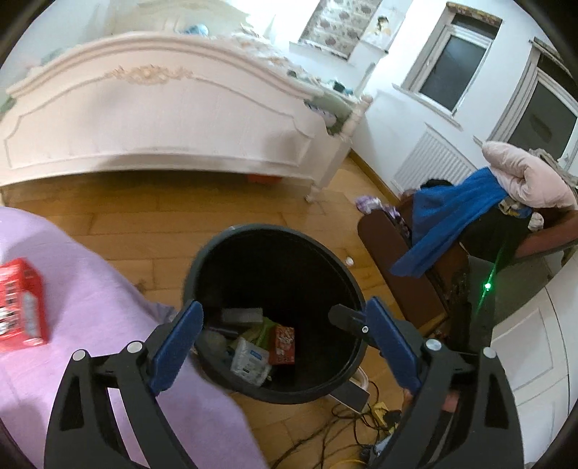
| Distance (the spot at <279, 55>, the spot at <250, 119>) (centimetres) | 67.9 |
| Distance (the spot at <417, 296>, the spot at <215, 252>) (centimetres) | 100.5 |
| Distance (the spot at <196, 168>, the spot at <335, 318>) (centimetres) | 92.2 |
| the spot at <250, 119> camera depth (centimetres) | 81.5 |
